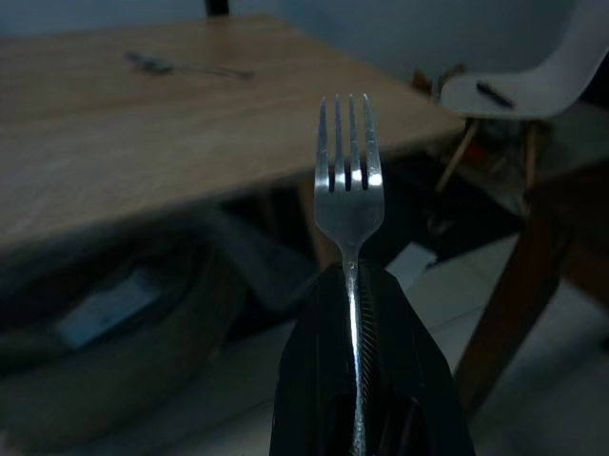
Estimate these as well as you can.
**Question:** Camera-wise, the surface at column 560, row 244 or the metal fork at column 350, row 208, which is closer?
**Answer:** the metal fork at column 350, row 208

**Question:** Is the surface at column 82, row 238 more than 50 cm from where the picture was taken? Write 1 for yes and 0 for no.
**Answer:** 0

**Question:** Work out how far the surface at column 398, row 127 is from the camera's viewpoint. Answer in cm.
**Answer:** 40.0 cm

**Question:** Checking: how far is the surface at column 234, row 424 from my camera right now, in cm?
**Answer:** 80.7 cm

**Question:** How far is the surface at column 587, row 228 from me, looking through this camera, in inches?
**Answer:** 12.7 in

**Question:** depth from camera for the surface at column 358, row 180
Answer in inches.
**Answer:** 4.9 in

